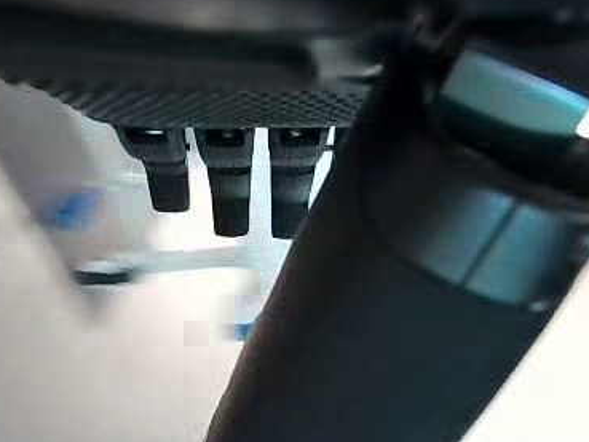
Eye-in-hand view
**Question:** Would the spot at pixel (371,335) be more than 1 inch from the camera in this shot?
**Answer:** yes

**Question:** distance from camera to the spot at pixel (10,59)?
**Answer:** 2 inches

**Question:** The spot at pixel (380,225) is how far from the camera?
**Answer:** 2 inches

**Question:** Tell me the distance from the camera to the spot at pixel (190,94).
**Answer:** 2 inches

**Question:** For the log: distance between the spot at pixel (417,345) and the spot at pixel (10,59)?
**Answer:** 2 inches

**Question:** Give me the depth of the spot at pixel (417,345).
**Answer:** 2 inches

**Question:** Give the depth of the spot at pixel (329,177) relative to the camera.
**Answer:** 2 inches

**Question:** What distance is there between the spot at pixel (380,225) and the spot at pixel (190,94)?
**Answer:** 1 inch

